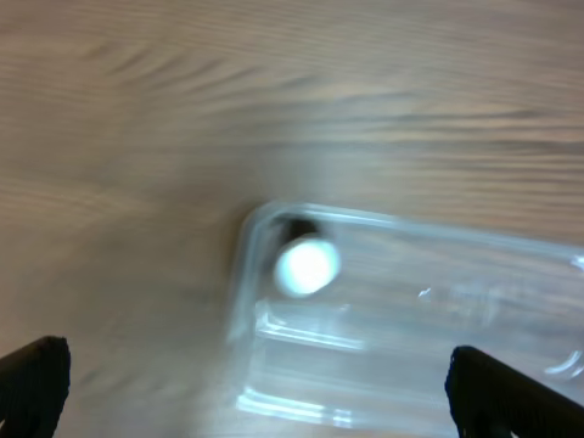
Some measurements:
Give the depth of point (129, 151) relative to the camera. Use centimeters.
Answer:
I'd say 31.9 centimeters.
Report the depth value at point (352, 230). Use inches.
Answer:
Roughly 13.4 inches from the viewpoint.
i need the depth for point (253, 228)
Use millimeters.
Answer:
Somewhere near 333 millimeters.
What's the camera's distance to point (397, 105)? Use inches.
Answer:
The camera is 13.0 inches from point (397, 105).
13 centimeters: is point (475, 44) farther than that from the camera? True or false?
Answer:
True.
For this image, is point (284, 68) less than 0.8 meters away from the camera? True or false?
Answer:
True.
